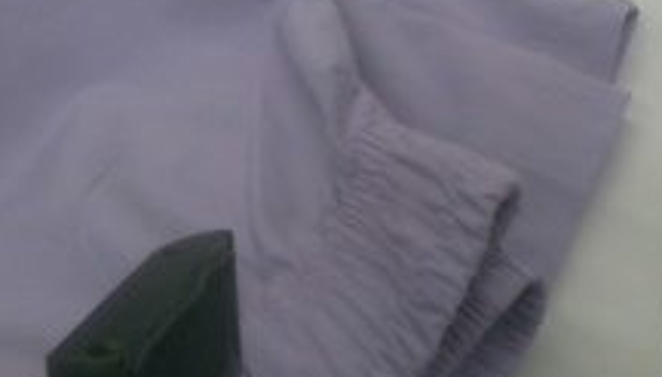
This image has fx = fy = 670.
I need to know which is nearer the camera, the spot at (399,292) or the spot at (216,206). Answer: the spot at (399,292)
Let me know whether the gathered waistband at (424,240) is farther from the camera than 7 cm. Answer: yes
Is the spot at (133,87) more distant from the camera than 9 cm? Answer: yes
What's the length of the vector from the spot at (399,292) to the gathered waistband at (424,240)? (in centimeters) Answer: 1.1 cm
Depth to the spot at (72,145), please. (in centimeters) Answer: 19.4 cm
So how far is the spot at (452,332) from the spot at (363,252)? (in centimeters) Answer: 2.4 cm
